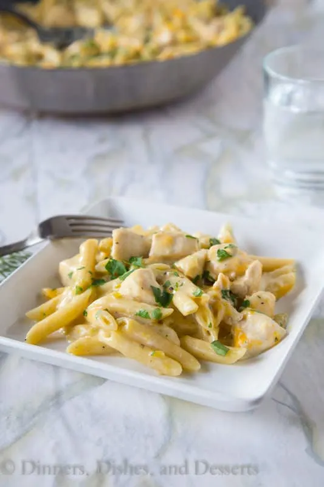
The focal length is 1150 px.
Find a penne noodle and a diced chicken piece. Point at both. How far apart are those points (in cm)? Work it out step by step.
Penne noodle: at (130, 308), depth ≈ 73.0 cm
Diced chicken piece: at (257, 333), depth ≈ 71.3 cm
Difference in the image plane ≈ 8.0 cm
Depth difference = 73.0 - 71.3 = 1.7 cm
Total distance = √(difference in the image plane² + depth difference²) = √(8.0² + 1.7²) = 8.2 cm
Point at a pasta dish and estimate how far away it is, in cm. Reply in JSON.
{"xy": [166, 300], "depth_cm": 74.2}
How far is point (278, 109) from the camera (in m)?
0.980
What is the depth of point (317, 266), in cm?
81.1
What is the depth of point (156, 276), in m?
0.761
